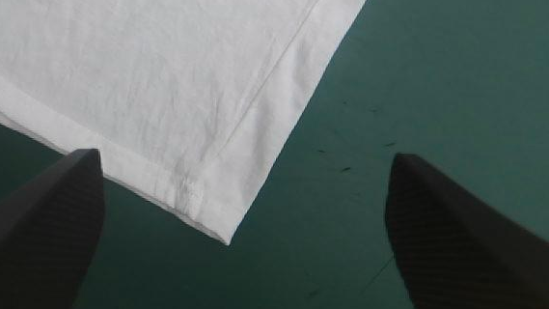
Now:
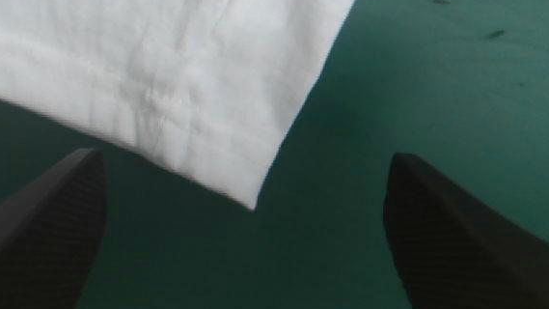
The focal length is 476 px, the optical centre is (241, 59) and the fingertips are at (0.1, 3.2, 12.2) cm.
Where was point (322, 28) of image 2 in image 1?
[268, 157]
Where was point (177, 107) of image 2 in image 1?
[197, 189]
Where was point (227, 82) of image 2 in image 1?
[221, 180]
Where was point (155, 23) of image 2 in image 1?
[191, 148]
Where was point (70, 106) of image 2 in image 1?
[146, 185]
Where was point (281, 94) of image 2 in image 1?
[247, 189]
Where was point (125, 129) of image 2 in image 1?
[170, 199]
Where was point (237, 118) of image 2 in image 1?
[225, 198]
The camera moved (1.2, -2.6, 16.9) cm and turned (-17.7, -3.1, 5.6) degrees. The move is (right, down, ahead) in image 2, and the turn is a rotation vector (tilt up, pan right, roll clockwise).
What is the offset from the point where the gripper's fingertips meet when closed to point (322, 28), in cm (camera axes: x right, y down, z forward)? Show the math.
In image 1: (268, 157)
Lens distortion: small
With the camera's turn undone = (268, 157) rotated by (17.7, 3.1, -5.6) degrees = (296, 4)
Disparity in x = 296 - 322 = -26 px
Pixels from centre = 296 - 241 = 55 px
Depth = (focal length * move right - pixels from centre * move ahead) / disparity = (476 * 1.2 - 55 * 16.9) / (-26) = (571.2 - 929.5) / (-26) = -358.3 / (-26) = 13.8 cm
Right of the camera = (x - centre x) * depth / focal length = (322 - 241) * 13.8 / 476 = 2.3 cm
Down from the camera = (y - centre y) * depth / focal length = (28 - 59) * 13.8 / 476 = -0.9 cm
Offset = (right, down, depth) - fingertips = (2.3, -0.9, 13.8) - (0.1, 3.2, 12.2) = (2.2, -4.1, 1.6) cm
Between the fingers? no
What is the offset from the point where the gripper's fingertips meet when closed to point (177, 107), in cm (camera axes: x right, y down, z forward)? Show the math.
In image 1: (197, 189)
Lens distortion: small
With the camera's turn undone = (197, 189) rotated by (17.7, 3.1, -5.6) degrees = (229, 41)
Disparity in y = 41 - 107 = -66 px
Pixels from centre = 41 - 59 = -18 px
Depth = (focal length * move down - pixels from centre * move ahead) / disparity = (476 * (-2.6) - (-18) * 16.9) / (-66) = (-1237.6 - (-304.2)) / (-66) = -933.4 / (-66) = 14.1 cm
Right of the camera = (x - centre x) * depth / focal length = (177 - 241) * 14.1 / 476 = -1.9 cm
Down from the camera = (y - centre y) * depth / focal length = (107 - 59) * 14.1 / 476 = 1.4 cm
Offset = (right, down, depth) - fingertips = (-1.9, 1.4, 14.1) - (0.1, 3.2, 12.2) = (-2.0, -1.8, 1.9) cm
Between the fingers? no
